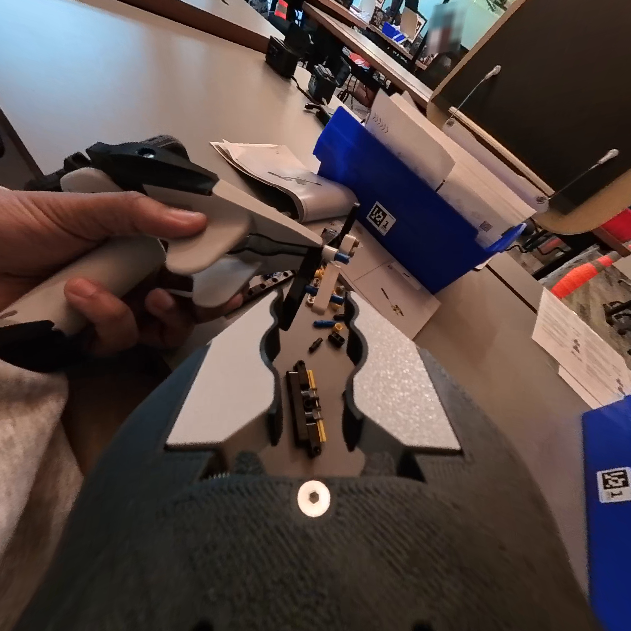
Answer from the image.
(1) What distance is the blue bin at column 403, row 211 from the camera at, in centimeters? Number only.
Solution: 35.4
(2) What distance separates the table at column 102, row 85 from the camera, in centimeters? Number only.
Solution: 32.4
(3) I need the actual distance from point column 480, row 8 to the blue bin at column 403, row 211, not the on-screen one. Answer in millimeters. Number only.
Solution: 6809
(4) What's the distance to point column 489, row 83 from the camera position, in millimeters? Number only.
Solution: 415
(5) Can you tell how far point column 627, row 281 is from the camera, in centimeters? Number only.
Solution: 466.4
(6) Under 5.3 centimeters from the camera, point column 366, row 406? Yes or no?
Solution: No
